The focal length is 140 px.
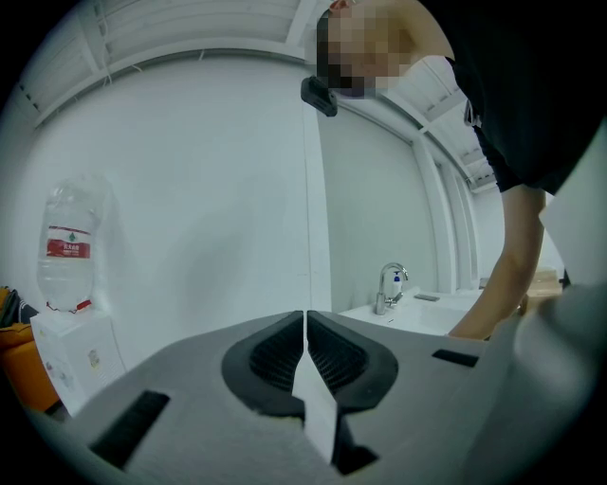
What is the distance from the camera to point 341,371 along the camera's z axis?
0.07 meters

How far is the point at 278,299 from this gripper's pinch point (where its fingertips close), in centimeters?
44.4

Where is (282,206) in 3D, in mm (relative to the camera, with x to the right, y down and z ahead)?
(-90, -147, 567)

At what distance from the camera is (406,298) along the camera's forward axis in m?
0.77

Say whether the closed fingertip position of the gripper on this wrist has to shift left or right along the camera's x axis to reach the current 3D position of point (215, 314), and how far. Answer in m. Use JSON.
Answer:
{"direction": "left", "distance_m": 0.320}

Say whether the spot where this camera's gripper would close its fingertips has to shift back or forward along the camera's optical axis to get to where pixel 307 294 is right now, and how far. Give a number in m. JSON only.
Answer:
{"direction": "forward", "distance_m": 0.443}

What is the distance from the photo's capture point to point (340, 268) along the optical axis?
805 millimetres

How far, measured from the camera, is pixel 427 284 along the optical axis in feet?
3.83

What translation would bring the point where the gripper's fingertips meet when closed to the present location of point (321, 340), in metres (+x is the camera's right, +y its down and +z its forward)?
(0.004, 0.012, -0.026)

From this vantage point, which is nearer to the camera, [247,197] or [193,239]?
[193,239]

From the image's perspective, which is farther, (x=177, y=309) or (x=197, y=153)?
(x=197, y=153)

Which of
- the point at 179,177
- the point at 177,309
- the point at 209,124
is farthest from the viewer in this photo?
the point at 209,124

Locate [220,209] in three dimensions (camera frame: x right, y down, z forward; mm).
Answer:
(-311, -120, 481)

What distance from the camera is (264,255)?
1.692ft

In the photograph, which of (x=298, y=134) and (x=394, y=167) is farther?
(x=394, y=167)

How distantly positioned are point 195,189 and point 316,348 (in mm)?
625

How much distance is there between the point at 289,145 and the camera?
62.2cm

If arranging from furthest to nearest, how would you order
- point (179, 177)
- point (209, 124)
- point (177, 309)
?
point (209, 124) > point (179, 177) > point (177, 309)

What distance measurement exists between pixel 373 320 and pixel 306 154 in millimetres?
869

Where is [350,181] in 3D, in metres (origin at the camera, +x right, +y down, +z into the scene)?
(0.323, -0.425, 0.930)

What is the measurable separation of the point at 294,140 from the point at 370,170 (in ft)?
2.35

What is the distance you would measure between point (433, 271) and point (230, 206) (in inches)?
76.17

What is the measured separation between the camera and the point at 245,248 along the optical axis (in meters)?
0.49

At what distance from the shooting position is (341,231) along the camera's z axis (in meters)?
0.84

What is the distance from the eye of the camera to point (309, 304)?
0.55 meters

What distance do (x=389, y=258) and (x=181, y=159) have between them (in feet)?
4.43

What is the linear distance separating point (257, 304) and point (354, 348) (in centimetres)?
49.4
